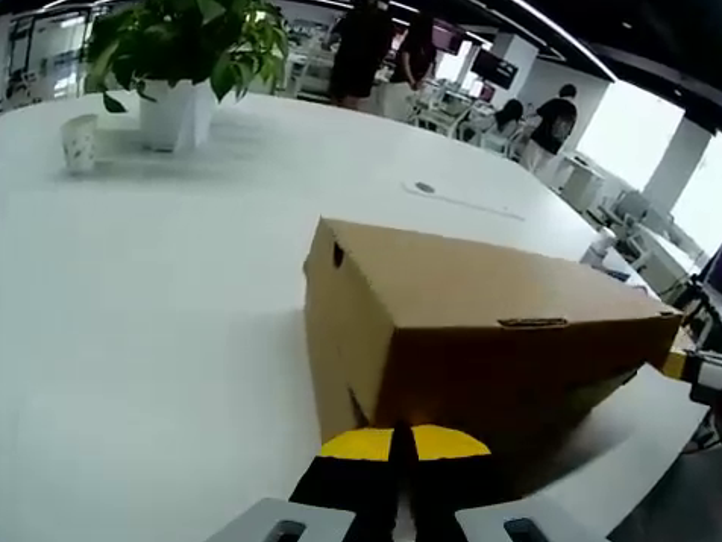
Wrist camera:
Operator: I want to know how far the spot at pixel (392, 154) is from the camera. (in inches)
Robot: 27.8 in
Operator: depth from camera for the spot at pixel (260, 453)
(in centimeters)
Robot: 17.3 cm
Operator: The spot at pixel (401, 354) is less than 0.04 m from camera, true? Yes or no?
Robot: no
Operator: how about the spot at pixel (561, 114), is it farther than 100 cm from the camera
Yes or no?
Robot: yes
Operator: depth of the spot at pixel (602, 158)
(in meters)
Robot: 4.100 m
